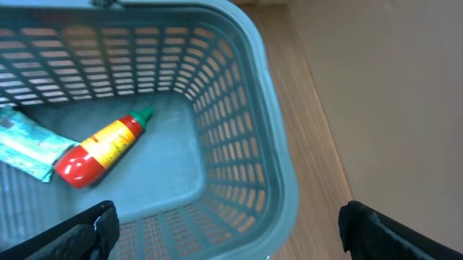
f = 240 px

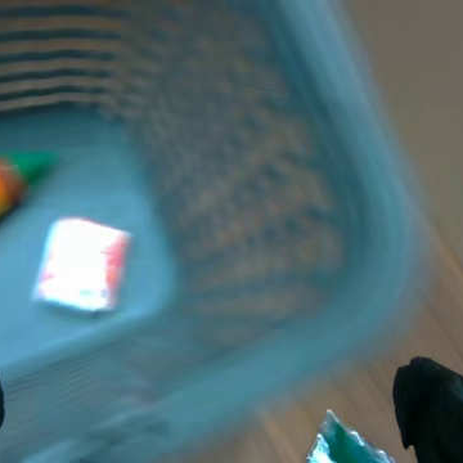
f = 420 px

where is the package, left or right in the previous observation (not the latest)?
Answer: Left
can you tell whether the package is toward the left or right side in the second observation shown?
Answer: Left
